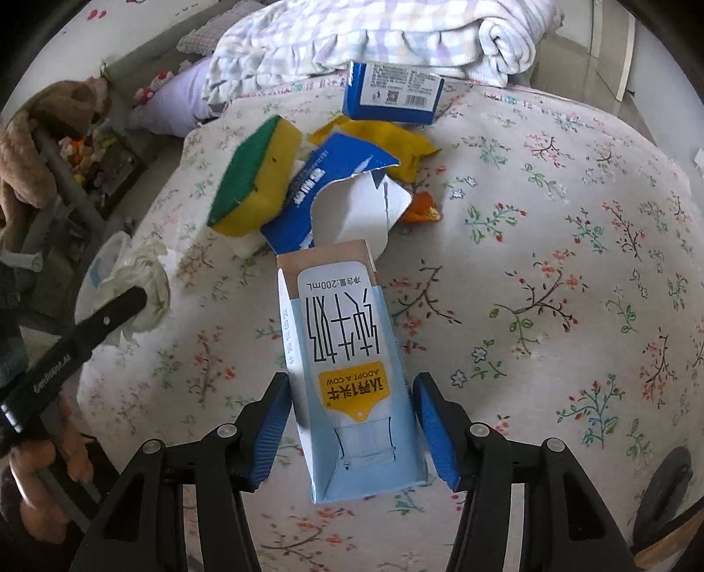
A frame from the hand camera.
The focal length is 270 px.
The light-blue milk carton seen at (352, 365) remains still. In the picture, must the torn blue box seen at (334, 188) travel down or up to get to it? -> Down
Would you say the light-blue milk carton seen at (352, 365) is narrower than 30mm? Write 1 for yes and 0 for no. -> 0
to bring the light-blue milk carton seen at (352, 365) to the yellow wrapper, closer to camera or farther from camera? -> Farther
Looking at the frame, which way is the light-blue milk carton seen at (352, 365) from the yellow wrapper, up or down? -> Down
